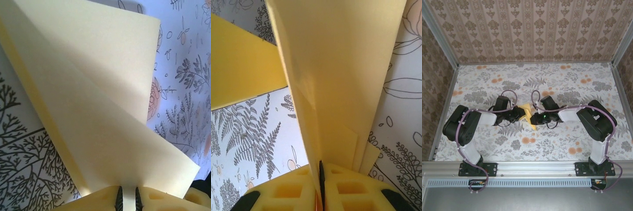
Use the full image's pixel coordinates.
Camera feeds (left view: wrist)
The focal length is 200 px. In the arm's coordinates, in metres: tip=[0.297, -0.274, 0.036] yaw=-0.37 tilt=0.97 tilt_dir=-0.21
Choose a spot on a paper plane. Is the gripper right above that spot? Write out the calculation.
Paper plane: pixel (98, 117)
Going straight down, the gripper lands at: (124, 193)
Offset right in the image ≈ -0.006 m
Offset up in the image ≈ 0.038 m
Image right, in the arm's axes = (cos(yaw), sin(yaw)) = (cos(-0.37), sin(-0.37)) = (0.932, -0.362)
Image up, in the arm's axes = (-sin(yaw), cos(yaw)) = (0.362, 0.932)
Move = offset right * image right + offset up * image up = -0.006 * (0.932, -0.362) + 0.038 * (0.362, 0.932) = (0.008, 0.038) m
Goal = tip + move = (0.297, -0.274) + (0.008, 0.038) = (0.305, -0.236) m
Distance to move = sqrt(0.008^2 + 0.038^2) = 0.039 m
Lined up (within 0.02 m)? 0.039 >= 0.02, so no
